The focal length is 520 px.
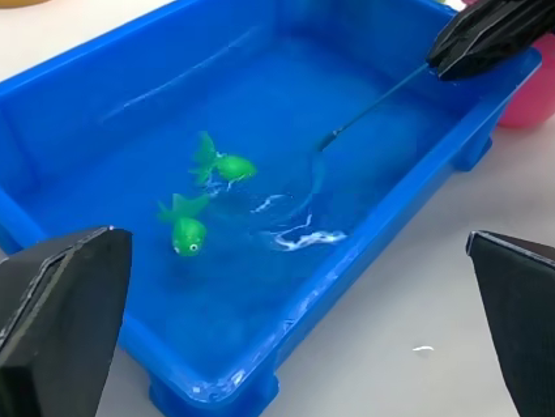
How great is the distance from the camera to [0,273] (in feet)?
0.226

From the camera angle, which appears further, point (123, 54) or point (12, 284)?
point (123, 54)

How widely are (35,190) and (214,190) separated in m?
0.101

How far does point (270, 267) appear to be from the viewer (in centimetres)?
28.1

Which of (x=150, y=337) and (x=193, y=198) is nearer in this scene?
(x=150, y=337)

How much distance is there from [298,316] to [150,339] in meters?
0.057

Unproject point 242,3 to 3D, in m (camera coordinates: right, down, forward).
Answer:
(-0.025, -0.141, 0.355)

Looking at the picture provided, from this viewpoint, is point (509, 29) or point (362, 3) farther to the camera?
point (362, 3)

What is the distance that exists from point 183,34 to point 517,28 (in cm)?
19.6

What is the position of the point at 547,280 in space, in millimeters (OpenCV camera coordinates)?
(39, 10, 72)

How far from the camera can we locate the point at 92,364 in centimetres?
7.6

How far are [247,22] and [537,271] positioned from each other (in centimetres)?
33.1

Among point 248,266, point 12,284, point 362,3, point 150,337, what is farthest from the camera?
point 362,3

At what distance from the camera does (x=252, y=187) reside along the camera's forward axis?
1.018 feet

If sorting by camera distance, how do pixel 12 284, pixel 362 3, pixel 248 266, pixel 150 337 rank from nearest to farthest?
pixel 12 284
pixel 150 337
pixel 248 266
pixel 362 3

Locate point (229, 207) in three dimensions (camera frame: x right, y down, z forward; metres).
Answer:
(-0.028, 0.000, 0.299)

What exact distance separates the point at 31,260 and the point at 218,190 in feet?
0.773

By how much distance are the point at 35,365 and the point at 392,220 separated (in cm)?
19.5

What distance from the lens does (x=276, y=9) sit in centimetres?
38.5

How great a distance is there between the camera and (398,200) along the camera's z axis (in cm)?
24.0

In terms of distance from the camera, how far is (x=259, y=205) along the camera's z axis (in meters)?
0.302

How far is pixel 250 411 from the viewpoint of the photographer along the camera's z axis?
0.231m

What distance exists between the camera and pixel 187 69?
0.344 metres
